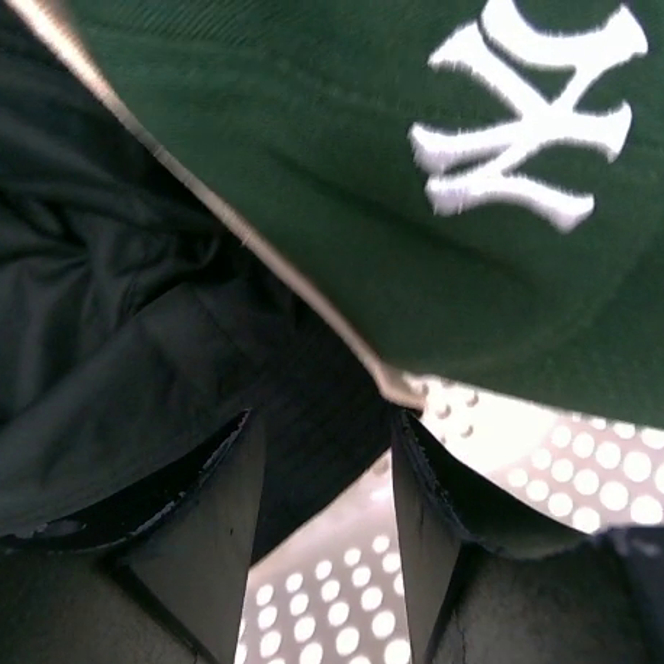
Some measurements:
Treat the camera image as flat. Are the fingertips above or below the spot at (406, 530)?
above

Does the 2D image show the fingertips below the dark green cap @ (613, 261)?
yes

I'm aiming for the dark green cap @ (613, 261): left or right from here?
right

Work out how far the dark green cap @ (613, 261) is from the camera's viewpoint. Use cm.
10.9 cm

